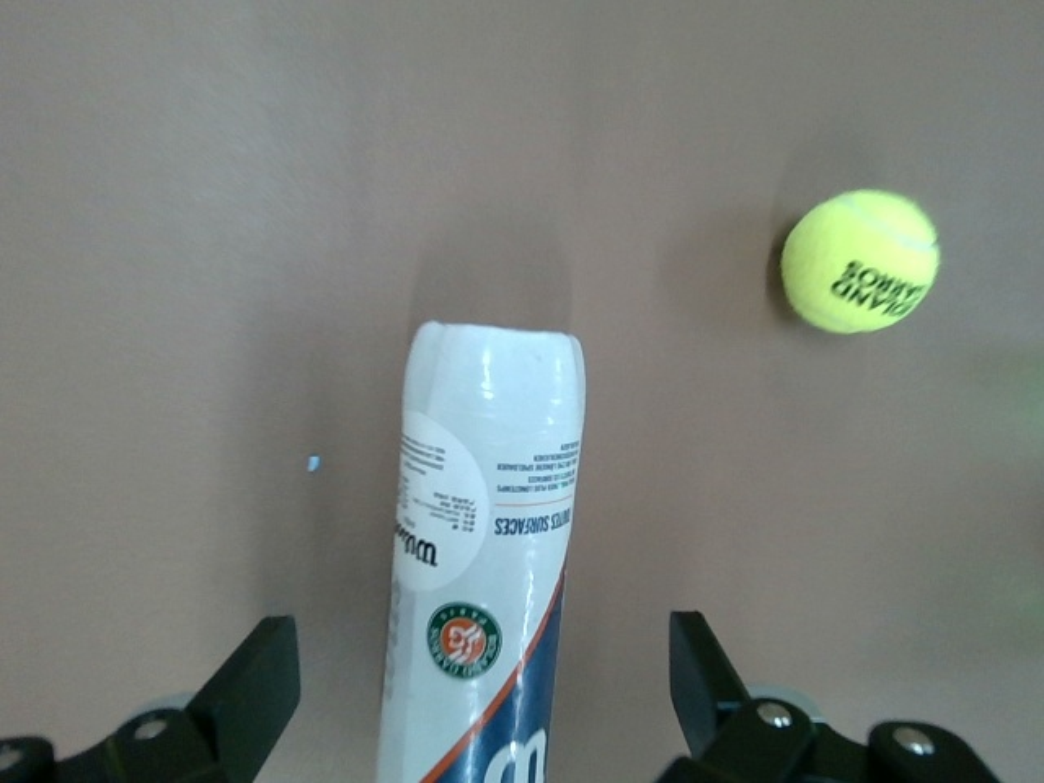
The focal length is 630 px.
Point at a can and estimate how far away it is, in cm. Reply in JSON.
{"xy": [482, 555], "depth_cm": 23.4}
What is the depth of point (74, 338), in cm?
24.8
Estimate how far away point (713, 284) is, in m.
0.32
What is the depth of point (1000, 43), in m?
0.35
